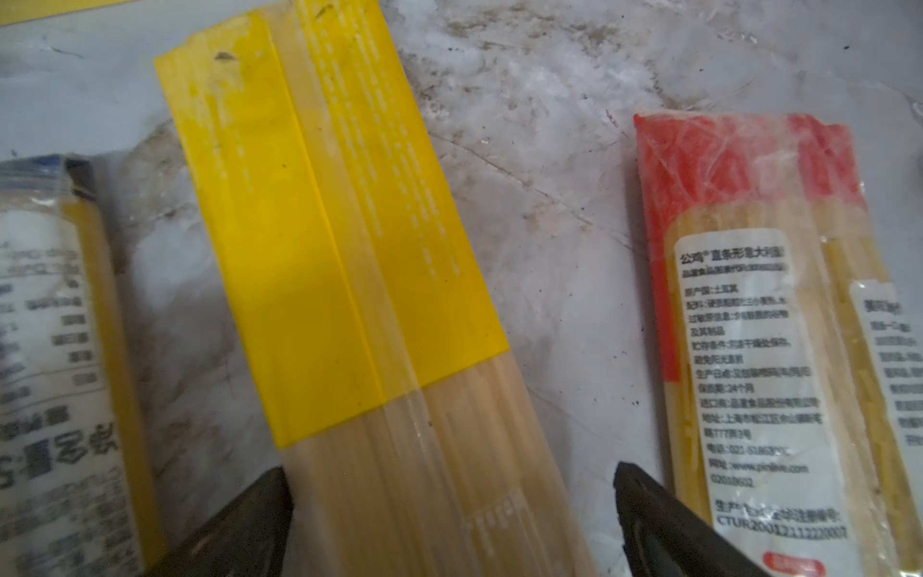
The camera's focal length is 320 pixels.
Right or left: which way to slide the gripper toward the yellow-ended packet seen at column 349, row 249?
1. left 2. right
1
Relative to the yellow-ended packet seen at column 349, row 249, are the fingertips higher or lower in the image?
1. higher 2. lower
2
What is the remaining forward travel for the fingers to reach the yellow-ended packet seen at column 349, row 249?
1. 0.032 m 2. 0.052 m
1
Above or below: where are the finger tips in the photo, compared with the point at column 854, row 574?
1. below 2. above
2
